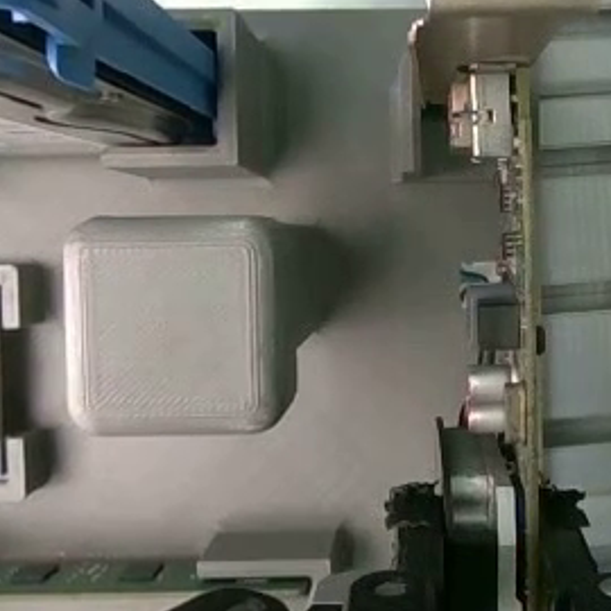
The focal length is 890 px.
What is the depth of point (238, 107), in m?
0.22
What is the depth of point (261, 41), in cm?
25.3
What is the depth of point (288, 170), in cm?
25.5
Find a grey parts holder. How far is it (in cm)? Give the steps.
Location: (188, 311)
Opposite edges: (195, 218), (195, 433)
Apparent size = 433 - 218 = 215 px
True size ≈ 2.8 cm
Distance from the camera = focal length · true size / apparent size = 890 · 2.8 / 215 = 11.6 cm
